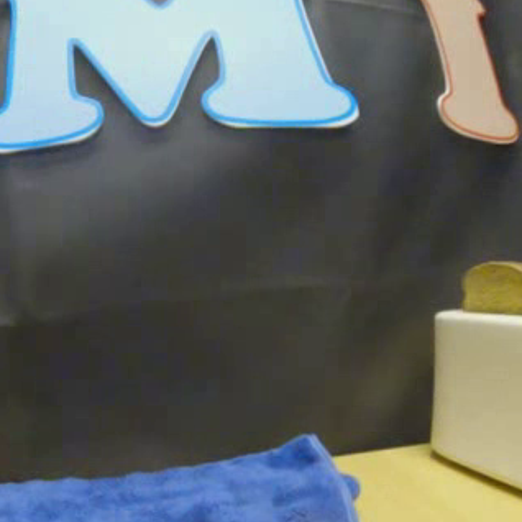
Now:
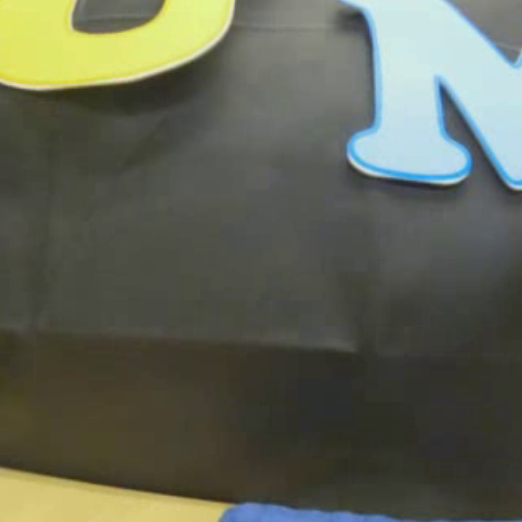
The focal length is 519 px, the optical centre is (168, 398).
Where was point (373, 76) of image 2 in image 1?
[8, 57]
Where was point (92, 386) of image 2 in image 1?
out of view
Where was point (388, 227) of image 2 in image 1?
[26, 197]
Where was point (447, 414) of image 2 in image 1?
[124, 365]
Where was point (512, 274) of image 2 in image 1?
[164, 211]
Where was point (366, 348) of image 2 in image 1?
[24, 319]
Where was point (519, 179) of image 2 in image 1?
[157, 115]
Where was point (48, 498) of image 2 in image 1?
out of view
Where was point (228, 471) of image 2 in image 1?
out of view
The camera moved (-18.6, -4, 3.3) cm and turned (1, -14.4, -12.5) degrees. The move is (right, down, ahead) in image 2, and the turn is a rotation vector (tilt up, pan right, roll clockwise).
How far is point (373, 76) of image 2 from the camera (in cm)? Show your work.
In image 1: (8, 57)
Lens distortion: too large to triangulate
Depth by eye: about 42.3 cm
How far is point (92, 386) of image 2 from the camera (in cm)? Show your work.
In image 1: out of view, so can't triangulate
Depth by eye: about 54.5 cm
